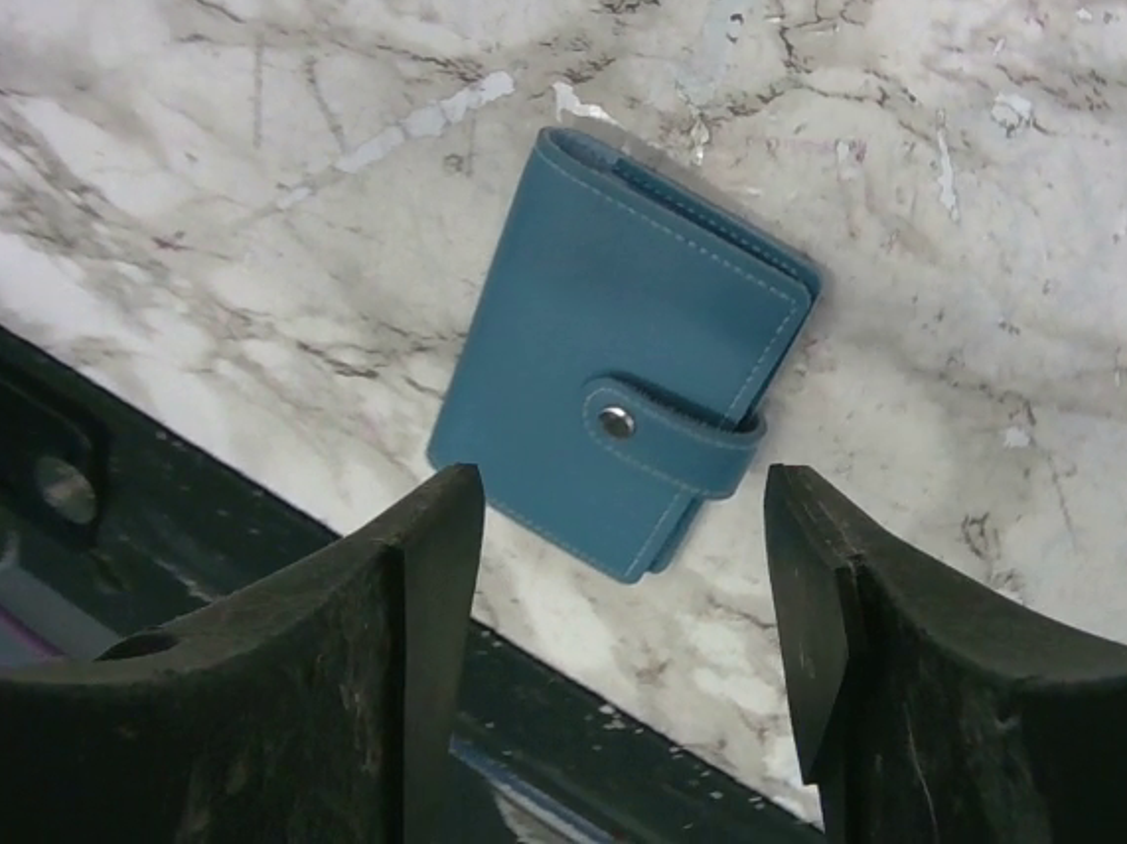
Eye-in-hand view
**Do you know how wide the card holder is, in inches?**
2.9 inches

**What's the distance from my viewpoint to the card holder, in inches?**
7.9 inches

